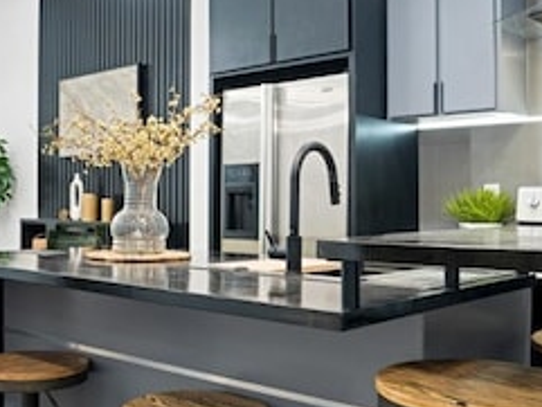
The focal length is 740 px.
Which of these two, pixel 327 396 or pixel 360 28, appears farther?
pixel 360 28

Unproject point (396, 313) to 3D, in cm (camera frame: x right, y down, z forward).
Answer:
(26, 23, 158)

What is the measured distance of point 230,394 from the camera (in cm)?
205

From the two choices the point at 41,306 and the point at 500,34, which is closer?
the point at 41,306

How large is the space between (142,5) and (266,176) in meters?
2.69

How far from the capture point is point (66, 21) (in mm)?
7373

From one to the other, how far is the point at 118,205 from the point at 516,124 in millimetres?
3862

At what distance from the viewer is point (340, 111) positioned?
13.4 ft

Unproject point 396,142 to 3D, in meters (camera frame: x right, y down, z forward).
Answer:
(0.72, -0.36, 4.30)

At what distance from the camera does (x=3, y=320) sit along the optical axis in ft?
9.49

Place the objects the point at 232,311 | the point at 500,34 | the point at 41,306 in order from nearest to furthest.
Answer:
the point at 232,311 < the point at 41,306 < the point at 500,34

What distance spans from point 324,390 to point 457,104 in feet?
7.71

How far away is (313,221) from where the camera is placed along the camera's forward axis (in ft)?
14.0

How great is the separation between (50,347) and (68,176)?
493 centimetres

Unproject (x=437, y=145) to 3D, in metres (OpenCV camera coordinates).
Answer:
(0.96, -0.35, 4.34)

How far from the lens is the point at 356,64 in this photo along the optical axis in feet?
13.3

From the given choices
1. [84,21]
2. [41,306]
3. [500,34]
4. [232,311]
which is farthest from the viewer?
[84,21]

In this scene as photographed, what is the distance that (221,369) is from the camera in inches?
84.5

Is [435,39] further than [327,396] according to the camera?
Yes

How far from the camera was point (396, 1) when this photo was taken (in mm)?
4150

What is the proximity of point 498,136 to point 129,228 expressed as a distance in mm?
2334

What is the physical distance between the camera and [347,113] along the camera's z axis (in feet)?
13.3

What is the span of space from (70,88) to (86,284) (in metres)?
5.58
